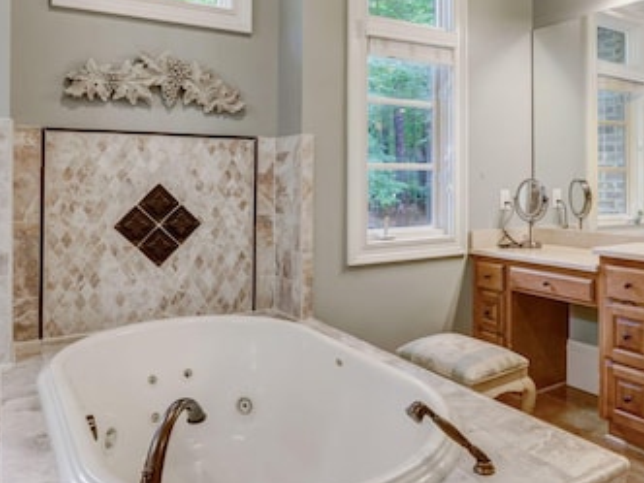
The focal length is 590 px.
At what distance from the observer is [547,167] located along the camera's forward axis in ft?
11.4

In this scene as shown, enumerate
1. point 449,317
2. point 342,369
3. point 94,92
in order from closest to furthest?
point 342,369
point 94,92
point 449,317

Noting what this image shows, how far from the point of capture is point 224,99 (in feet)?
9.52

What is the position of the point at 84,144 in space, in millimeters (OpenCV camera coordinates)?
(-1010, -427, 2677)

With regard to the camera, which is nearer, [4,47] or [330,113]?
[4,47]

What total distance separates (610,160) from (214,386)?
94.6 inches

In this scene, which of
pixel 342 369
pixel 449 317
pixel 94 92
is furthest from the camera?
pixel 449 317

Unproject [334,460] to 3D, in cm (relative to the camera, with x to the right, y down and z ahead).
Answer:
(6, 78, 216)

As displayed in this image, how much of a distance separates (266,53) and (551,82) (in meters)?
1.74

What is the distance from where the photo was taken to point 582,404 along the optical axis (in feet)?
10.4

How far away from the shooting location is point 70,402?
5.84 feet

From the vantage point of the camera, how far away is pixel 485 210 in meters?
3.45

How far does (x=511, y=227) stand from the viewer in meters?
3.54

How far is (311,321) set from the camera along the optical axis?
113 inches

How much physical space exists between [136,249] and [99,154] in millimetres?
451

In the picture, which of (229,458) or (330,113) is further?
(330,113)

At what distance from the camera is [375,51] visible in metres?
3.02

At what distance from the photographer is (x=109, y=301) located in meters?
2.78

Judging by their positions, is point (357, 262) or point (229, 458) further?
point (357, 262)

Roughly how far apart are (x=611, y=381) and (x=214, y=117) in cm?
227

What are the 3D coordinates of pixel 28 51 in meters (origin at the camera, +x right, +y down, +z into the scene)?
(-1.19, -0.79, 2.55)

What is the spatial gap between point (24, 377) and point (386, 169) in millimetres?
1905

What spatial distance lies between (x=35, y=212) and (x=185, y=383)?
940 mm
